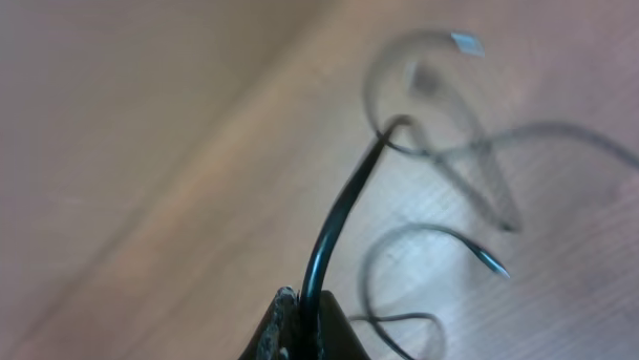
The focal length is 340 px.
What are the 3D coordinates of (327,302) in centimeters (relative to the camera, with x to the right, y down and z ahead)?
(0.2, 3.0, 8.2)

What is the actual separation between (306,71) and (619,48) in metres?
0.315

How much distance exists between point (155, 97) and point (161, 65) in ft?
0.143

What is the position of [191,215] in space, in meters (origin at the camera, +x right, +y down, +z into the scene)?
(-0.188, 0.052, 0.496)

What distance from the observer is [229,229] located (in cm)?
46.6

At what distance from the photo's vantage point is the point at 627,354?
287mm

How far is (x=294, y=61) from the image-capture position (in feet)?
1.475

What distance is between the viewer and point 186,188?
1.655 feet

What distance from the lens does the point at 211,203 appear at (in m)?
0.483

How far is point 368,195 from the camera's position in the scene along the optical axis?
392 millimetres

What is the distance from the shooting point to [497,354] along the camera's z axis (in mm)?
325

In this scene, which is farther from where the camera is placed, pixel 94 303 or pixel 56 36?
pixel 94 303

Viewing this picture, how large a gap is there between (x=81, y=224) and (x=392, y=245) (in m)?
0.446

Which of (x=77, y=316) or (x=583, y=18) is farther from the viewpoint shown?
(x=77, y=316)

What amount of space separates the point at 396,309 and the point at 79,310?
555 mm

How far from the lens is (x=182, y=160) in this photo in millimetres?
509

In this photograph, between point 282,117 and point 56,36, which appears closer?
point 56,36
